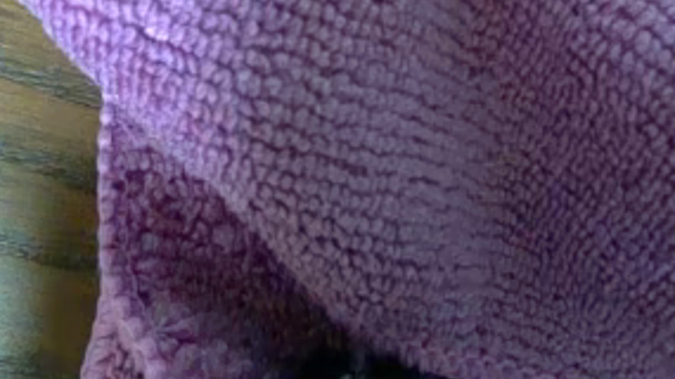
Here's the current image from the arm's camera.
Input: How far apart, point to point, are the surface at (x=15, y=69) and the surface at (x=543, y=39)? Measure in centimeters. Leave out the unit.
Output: 6
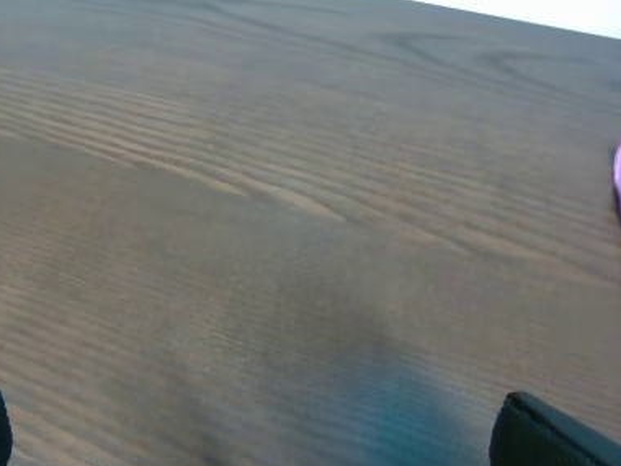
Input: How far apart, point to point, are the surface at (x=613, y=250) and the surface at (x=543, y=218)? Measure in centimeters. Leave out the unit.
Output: 4
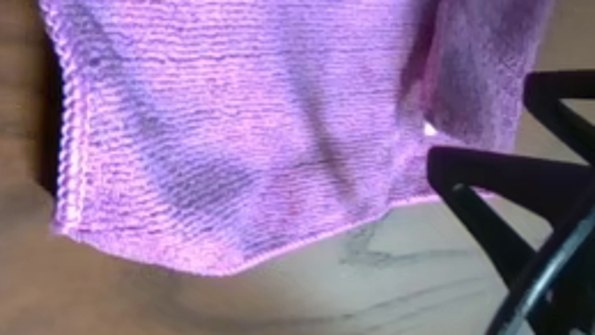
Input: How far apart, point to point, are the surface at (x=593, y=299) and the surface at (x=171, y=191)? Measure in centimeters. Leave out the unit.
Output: 12
